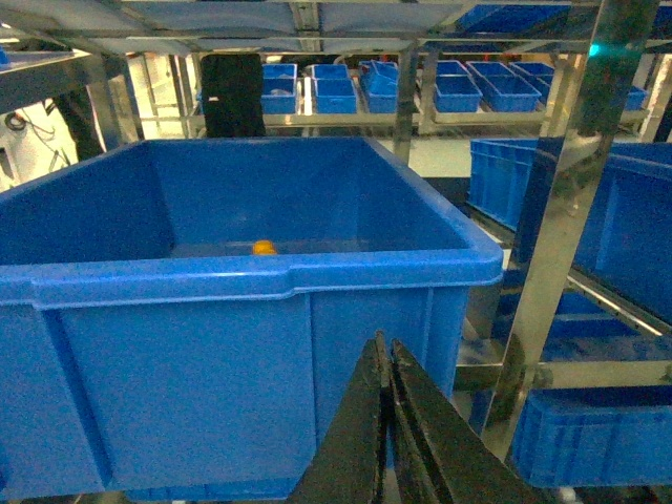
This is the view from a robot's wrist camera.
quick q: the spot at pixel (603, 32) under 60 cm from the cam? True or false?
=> true
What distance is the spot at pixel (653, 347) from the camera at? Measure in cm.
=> around 43.9 cm
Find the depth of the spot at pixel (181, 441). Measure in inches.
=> around 10.4 in
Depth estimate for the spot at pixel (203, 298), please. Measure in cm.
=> around 20.4 cm
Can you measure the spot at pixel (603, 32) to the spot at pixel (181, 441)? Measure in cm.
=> around 37.3 cm
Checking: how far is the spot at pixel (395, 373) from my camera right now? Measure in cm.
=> around 8.5 cm
